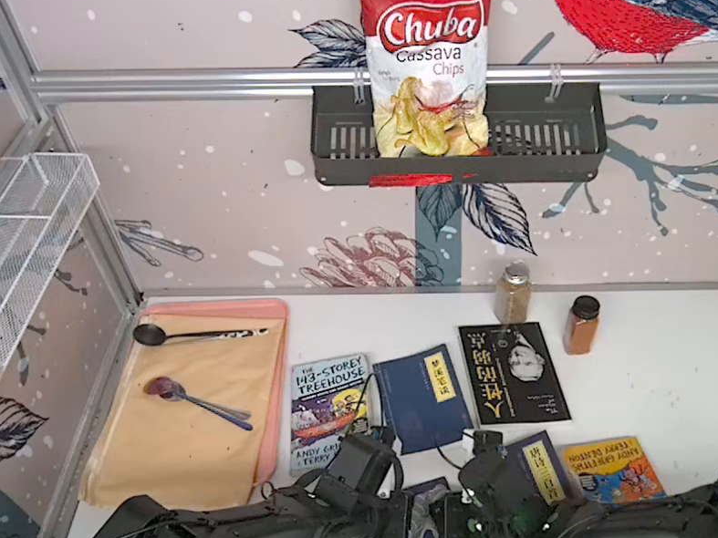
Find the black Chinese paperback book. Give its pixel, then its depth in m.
(514, 378), 1.085 m
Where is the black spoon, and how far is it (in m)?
(149, 334), 1.153 m
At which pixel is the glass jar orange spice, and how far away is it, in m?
(581, 325), 1.083 m
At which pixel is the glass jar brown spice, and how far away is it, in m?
(515, 286), 1.119 m
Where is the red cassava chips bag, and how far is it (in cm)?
(426, 32), 83.0 cm
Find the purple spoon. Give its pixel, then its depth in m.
(163, 387), 1.090 m
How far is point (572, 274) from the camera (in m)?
1.255
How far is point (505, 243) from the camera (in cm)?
123.0
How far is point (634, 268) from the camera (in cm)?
125.5
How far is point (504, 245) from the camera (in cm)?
123.1
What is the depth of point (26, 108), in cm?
95.3
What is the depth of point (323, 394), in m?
1.056
